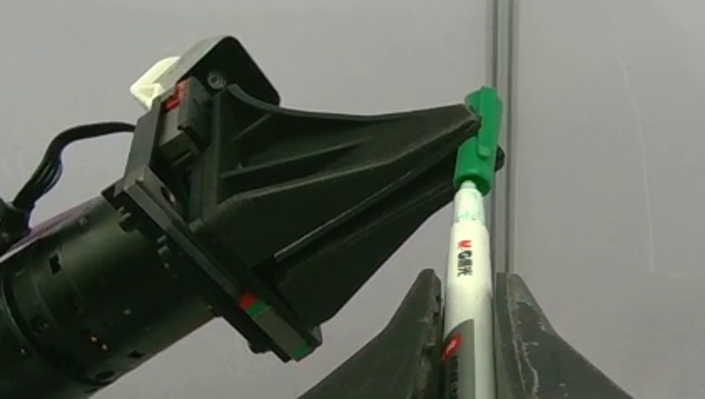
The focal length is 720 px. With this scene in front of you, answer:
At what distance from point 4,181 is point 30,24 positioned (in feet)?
0.427

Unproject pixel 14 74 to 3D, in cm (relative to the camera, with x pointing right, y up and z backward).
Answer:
(-26.8, 10.1, -63.4)

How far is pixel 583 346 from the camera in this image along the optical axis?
3.018ft

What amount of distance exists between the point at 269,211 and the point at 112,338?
0.079 metres

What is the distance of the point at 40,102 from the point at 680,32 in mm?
628

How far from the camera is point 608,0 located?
81.1cm

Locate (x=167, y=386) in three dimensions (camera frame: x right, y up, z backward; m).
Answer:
(-0.177, -0.184, -0.747)

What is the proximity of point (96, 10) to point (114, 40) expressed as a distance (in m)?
0.028

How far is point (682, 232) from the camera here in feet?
2.559

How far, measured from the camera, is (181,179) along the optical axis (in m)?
0.254

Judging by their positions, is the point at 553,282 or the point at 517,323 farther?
the point at 553,282

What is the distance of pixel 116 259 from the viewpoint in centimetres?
24.6

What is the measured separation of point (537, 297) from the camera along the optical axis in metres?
0.972

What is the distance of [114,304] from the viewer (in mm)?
251

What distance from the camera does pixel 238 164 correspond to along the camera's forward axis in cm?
25.1

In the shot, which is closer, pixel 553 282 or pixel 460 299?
pixel 460 299

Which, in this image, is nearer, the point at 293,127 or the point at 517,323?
the point at 517,323
